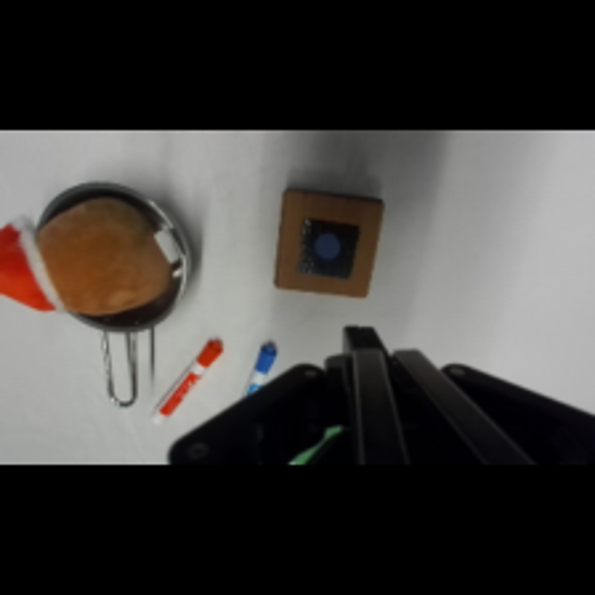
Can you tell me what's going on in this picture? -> A black gripper hovers over a white surface holding a metal pan with a brown plush-looking object with a red and white end in it, two markers, and a square wooden block with a dark center.
Let me know the depth of pixel column 27, row 434. (Unit: inches) Digits only. -> 15.6
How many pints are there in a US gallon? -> There are 8 pints in a US gallon.
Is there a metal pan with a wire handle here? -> Yes, there is.
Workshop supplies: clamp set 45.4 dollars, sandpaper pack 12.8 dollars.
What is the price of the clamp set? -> 45.4 dollars
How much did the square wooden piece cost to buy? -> I can't tell from the photo.
In terms of distance from the camera, does the blue marker at column 261, row 367 exceed the block at column 330, row 243? (yes/no) -> yes
Which has more distance from the camera: the red marker at column 192, row 375 or pixel column 142, row 232? -> red marker at column 192, row 375
What's the distance to the handle at column 123, row 373 from the camera position in inches? Digits only. -> 14.6
